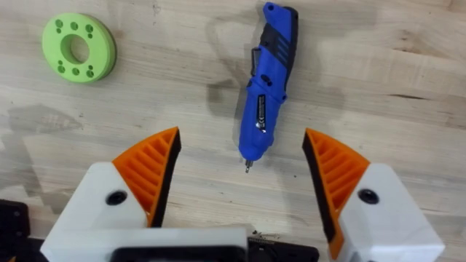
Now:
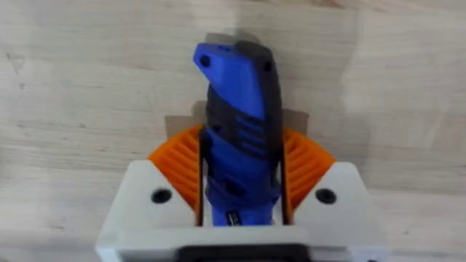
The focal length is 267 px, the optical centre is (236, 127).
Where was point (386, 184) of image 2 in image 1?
[344, 105]
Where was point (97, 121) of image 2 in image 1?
[187, 47]
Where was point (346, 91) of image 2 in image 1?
[320, 40]
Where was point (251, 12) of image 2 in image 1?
out of view
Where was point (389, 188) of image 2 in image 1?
[347, 109]
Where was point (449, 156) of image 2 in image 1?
[378, 87]
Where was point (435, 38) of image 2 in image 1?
[361, 15]
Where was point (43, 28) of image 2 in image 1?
out of view
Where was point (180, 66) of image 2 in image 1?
[237, 19]
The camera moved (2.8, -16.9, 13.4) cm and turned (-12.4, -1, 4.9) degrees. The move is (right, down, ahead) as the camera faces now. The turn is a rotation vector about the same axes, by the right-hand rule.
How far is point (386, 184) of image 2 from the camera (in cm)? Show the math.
Match in image 1: (344, 105)
Lens distortion: small
With the camera's turn undone = (344, 105) rotated by (12.4, 1, -4.9) degrees = (350, 34)
Parallax in y = 34 - 184 = -150 px
Pixels from centre = 34 - 127 = -93 px
Depth = (focal length * move down - pixels from centre * move ahead) / parallax = (267 * (-16.9) - (-93) * 13.4) / (-150) = (-4512.3 - (-1246.2)) / (-150) = -3266.1 / (-150) = 21.8 cm
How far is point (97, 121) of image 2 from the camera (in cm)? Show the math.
Match in image 1: (187, 47)
Lens distortion: small
With the camera's turn undone = (187, 47) rotated by (12.4, 1, -4.9) degrees = (178, -16)
Parallax in y = -16 - 121 = -137 px
Pixels from centre = -16 - 127 = -143 px
Depth = (focal length * move down - pixels from centre * move ahead) / parallax = (267 * (-16.9) - (-143) * 13.4) / (-137) = (-4512.3 - (-1916.2)) / (-137) = -2596.1 / (-137) = 18.9 cm
